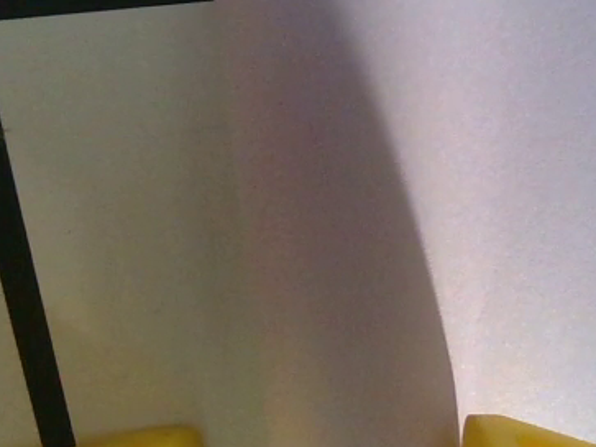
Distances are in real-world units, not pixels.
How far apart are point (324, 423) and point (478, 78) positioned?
0.180 ft

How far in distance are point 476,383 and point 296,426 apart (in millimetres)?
31

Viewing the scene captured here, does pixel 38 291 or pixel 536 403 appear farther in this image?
pixel 536 403

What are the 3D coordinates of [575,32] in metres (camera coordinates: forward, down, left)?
(0.093, -0.028, -0.041)

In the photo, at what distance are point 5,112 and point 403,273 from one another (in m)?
0.056

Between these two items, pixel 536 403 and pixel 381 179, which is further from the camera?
pixel 536 403

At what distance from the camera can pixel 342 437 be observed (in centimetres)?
9.8

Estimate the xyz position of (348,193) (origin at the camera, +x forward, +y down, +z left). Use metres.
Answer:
(0.089, -0.004, -0.007)

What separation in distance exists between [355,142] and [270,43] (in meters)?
0.017

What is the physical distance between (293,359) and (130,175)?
3.5 cm

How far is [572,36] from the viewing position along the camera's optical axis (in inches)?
3.68

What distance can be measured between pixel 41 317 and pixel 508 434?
2.36 inches

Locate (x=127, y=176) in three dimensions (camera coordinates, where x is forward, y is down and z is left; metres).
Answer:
(0.079, -0.006, 0.021)

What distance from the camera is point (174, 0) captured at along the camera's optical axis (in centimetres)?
7.5

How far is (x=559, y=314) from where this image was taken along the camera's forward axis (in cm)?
10.7

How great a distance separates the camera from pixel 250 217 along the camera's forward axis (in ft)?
0.279

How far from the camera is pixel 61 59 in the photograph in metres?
0.073

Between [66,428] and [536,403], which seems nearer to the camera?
[66,428]

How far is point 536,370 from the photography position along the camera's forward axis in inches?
4.26

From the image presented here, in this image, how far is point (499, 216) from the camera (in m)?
0.098

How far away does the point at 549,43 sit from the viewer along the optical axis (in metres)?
0.092
